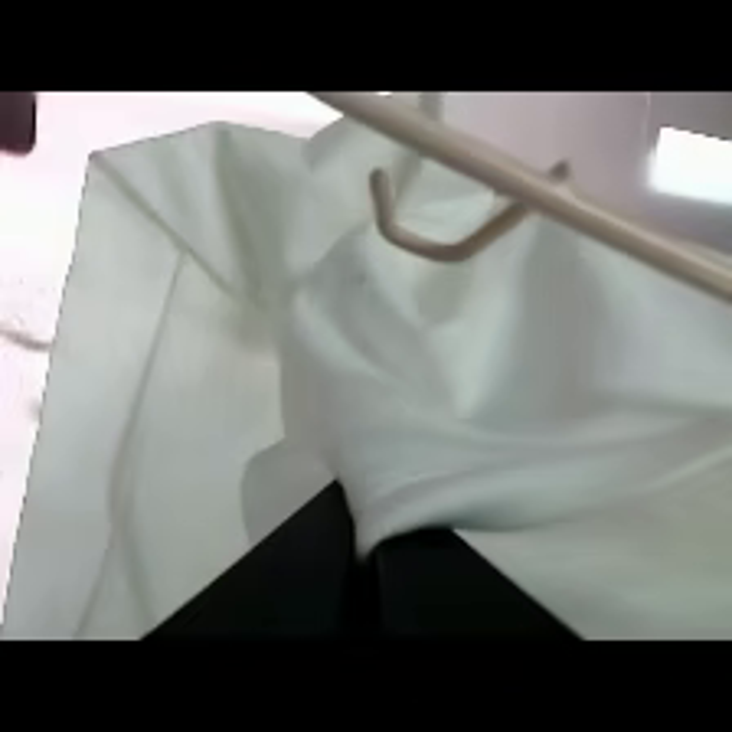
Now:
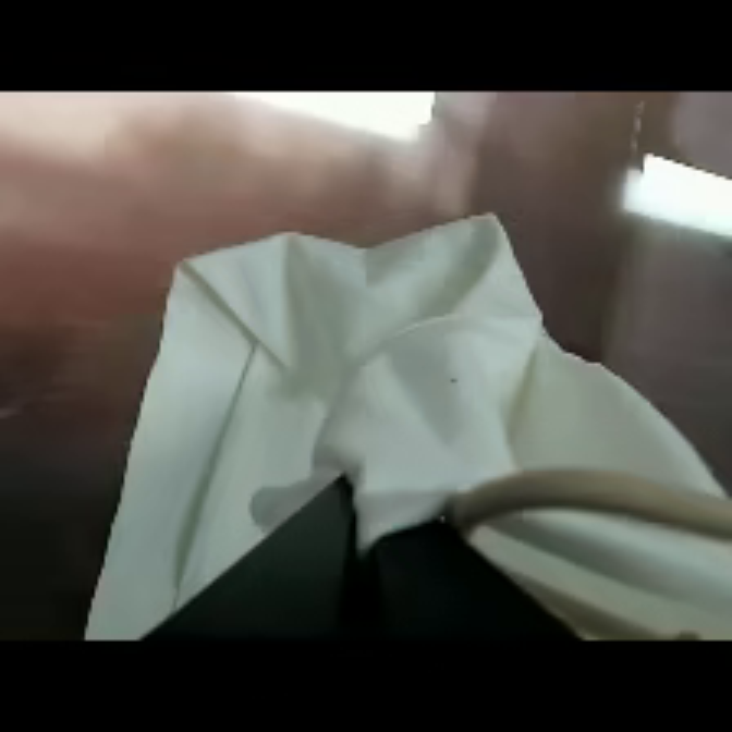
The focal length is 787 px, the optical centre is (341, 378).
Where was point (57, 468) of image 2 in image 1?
out of view
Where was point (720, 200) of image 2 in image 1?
out of view
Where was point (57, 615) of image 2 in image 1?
out of view
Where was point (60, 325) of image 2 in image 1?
out of view
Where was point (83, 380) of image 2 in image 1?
out of view
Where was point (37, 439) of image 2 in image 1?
out of view
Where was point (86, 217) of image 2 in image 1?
out of view
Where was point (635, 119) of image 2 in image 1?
out of view
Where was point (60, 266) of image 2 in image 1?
out of view
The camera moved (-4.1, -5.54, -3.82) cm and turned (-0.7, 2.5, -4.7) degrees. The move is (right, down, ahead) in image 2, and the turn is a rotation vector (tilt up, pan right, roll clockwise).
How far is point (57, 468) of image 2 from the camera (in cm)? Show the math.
Same point in image 1: out of view, so can't triangulate
Depth ≈ 33.5 cm
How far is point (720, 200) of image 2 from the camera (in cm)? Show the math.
Same point in image 1: out of view, so can't triangulate
Depth ≈ 48.2 cm
